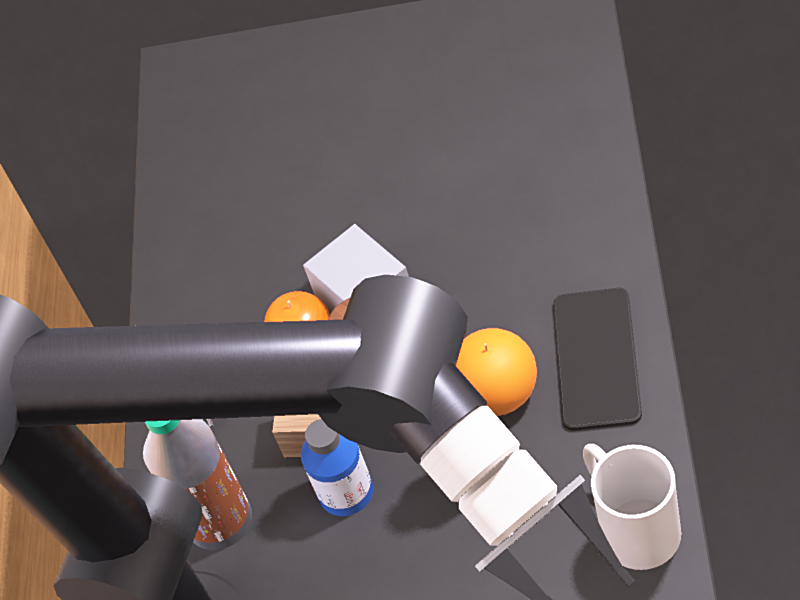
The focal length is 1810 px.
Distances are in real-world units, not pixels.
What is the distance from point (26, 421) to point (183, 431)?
0.30 metres

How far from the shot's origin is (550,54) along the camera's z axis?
2.01 meters

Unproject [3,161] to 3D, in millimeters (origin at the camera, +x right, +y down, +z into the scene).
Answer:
(-693, -242, 3169)

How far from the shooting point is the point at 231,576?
1.71m

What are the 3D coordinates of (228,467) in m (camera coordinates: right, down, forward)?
(-0.158, 0.154, 1.671)

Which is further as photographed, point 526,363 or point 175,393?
point 526,363

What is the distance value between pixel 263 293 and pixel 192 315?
77 millimetres

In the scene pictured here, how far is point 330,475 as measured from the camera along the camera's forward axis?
1.66m

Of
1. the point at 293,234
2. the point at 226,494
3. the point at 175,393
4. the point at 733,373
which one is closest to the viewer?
the point at 175,393

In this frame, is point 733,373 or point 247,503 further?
point 733,373

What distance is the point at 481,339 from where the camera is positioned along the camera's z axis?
1716 mm

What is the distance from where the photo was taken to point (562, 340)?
1.78 meters

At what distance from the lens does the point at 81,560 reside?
1.46 metres

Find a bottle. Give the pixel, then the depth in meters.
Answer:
(336, 470), 1.658 meters

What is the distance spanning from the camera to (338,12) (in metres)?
3.23

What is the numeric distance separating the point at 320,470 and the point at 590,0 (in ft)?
2.26

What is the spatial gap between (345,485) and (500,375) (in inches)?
6.97

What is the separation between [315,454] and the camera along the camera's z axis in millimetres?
1654
